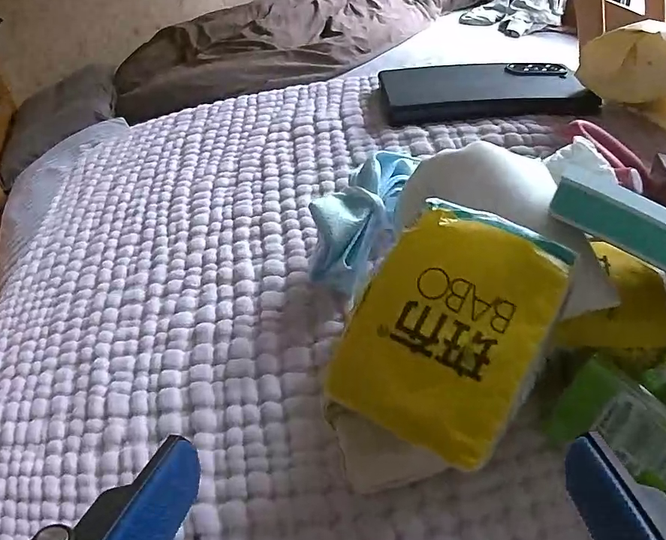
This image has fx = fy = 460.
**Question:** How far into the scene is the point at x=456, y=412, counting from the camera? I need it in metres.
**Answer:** 0.120 metres.

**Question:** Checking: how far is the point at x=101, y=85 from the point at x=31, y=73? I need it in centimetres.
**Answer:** 64.3 centimetres.

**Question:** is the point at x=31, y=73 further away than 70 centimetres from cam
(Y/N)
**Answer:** Y.

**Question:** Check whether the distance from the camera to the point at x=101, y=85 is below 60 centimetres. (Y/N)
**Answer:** N.

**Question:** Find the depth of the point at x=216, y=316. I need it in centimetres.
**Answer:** 21.8 centimetres.

